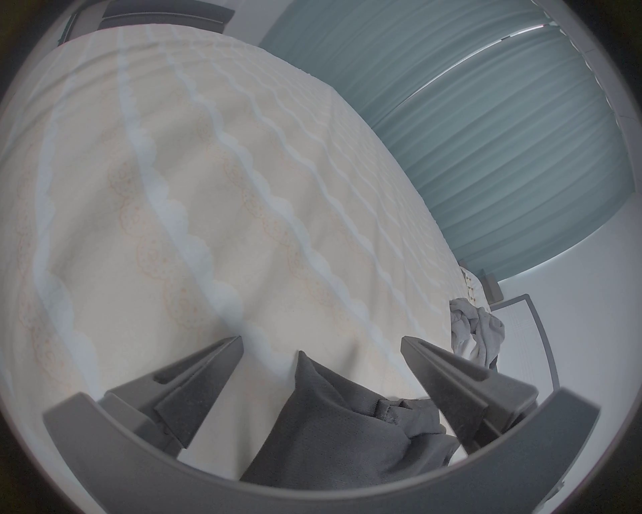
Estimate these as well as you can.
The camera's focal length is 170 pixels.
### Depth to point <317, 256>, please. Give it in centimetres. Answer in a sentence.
I'd say 14.0 centimetres.

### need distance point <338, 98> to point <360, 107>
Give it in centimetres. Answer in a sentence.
I get 60.6 centimetres.

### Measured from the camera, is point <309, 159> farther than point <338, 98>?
No.

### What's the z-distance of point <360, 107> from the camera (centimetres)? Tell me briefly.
Estimated at 108.3 centimetres.

